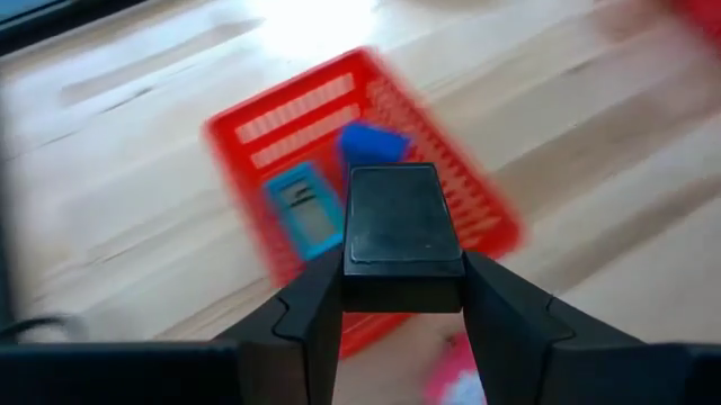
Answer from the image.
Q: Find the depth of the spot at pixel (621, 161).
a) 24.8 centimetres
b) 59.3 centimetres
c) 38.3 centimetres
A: a)
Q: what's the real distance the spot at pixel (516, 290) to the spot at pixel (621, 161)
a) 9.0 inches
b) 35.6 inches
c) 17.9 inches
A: a)
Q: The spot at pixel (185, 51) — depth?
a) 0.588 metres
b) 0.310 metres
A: b)
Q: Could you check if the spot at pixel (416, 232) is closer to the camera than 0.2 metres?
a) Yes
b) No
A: a)
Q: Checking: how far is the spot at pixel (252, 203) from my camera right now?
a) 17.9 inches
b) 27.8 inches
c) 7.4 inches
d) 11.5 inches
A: c)
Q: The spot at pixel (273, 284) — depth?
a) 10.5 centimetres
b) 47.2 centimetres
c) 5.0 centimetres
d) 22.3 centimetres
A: d)
